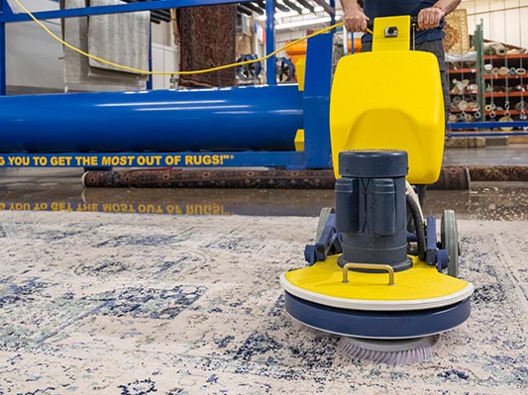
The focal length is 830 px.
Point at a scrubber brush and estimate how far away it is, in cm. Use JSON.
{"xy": [389, 349], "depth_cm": 227.6}
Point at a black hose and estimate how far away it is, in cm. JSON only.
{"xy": [417, 225], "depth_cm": 262.4}
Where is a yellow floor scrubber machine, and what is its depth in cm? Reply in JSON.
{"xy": [381, 210], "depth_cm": 236.3}
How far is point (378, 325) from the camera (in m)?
2.23
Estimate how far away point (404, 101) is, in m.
2.64
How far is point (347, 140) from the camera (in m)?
2.73
